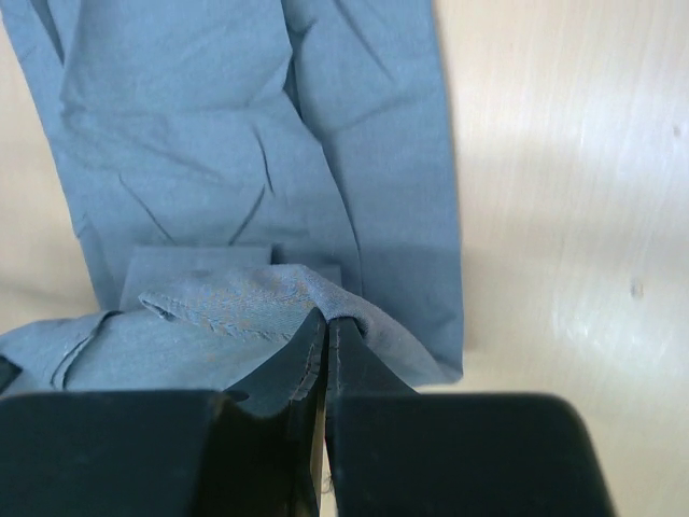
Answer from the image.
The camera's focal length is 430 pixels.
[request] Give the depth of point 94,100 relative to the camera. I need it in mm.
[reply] About 277 millimetres.
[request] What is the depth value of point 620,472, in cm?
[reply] About 22.7 centimetres.
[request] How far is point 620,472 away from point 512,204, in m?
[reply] About 0.157 metres.
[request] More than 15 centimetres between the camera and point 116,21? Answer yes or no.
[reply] Yes.
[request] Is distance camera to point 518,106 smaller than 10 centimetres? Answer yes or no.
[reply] No.
